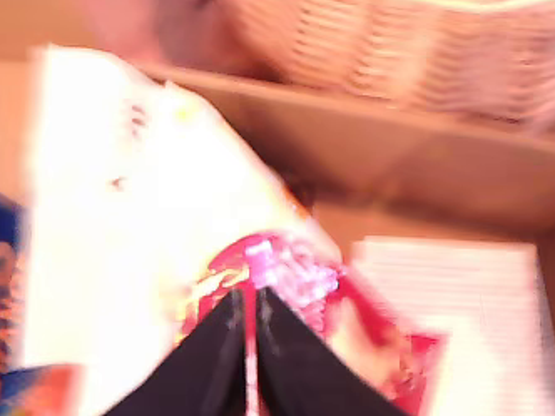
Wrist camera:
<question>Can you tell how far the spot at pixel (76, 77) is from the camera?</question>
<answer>270 millimetres or so.</answer>
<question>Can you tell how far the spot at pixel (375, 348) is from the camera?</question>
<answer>276 millimetres or so.</answer>
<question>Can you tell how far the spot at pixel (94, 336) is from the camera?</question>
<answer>210 millimetres or so.</answer>
